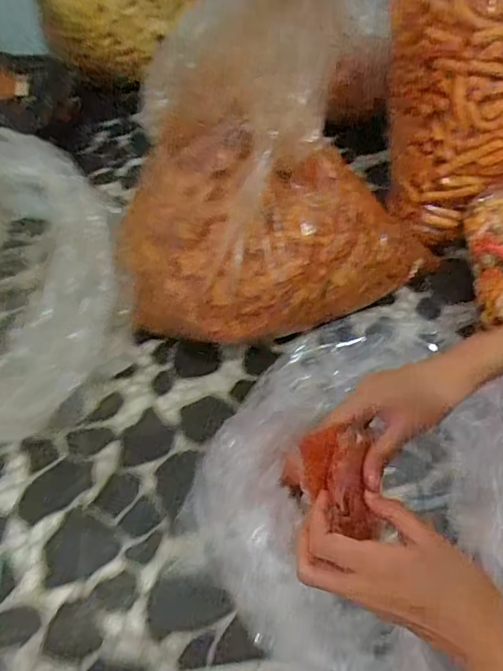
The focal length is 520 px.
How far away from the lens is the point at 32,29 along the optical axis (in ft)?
3.536

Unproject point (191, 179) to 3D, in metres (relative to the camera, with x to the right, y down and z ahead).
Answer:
(-0.069, -0.182, 0.610)

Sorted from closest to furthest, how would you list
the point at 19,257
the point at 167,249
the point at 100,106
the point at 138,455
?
the point at 167,249
the point at 138,455
the point at 19,257
the point at 100,106

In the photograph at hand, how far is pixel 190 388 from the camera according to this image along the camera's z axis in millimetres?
728

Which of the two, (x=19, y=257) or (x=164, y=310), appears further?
(x=19, y=257)

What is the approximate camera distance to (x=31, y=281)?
0.875 metres

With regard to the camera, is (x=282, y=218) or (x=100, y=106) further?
(x=100, y=106)

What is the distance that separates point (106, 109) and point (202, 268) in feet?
2.665

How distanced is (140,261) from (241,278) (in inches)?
5.34

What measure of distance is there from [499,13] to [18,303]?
782mm

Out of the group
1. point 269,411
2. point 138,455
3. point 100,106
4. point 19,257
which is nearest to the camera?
point 269,411

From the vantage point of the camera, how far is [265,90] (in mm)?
544

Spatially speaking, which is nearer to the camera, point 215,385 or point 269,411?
point 269,411

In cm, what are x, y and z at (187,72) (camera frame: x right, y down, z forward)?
(-6.7, -28.3, 55.9)

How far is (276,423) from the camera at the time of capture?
551 mm

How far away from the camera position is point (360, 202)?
2.119ft

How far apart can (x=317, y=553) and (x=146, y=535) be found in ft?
1.125

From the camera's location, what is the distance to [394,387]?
1.244ft

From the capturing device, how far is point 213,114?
1.920ft

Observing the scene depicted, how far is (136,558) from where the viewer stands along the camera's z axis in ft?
1.990

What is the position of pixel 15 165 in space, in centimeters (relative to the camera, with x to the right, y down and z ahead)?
(-26.6, -19.3, 60.3)

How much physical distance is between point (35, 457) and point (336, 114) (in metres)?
0.787

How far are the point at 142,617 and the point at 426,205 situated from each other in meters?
0.636
